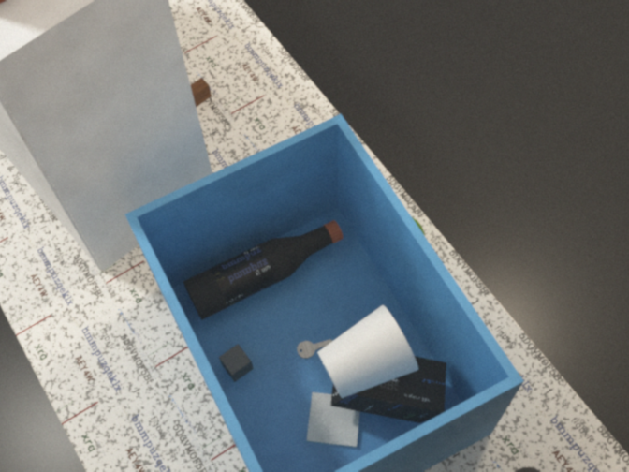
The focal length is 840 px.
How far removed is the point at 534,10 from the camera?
2322 mm

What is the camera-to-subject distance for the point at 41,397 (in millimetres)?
1850

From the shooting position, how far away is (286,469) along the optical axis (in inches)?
42.62

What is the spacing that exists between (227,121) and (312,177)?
26.0 cm

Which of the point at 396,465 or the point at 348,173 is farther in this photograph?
the point at 348,173

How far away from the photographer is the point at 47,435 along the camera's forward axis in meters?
1.809

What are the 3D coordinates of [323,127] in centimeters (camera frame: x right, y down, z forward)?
(1.1, -13.7, 106.5)

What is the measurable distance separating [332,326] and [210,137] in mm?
375

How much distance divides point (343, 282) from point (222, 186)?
25.2cm

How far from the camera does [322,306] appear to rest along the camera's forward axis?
1.186 m

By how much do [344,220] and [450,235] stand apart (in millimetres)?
810

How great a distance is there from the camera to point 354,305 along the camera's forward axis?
118.6 centimetres

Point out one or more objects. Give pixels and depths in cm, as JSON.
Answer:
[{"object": "cup", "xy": [368, 354], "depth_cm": 97.0}, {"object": "key", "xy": [311, 347], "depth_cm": 115.5}, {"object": "block", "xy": [200, 91], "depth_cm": 133.6}]

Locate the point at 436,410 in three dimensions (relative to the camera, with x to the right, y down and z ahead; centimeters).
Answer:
(15.0, 21.4, 104.0)

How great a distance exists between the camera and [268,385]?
3.724ft

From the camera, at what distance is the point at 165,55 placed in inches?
38.86

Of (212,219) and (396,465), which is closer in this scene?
(396,465)

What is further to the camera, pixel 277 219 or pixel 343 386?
pixel 277 219
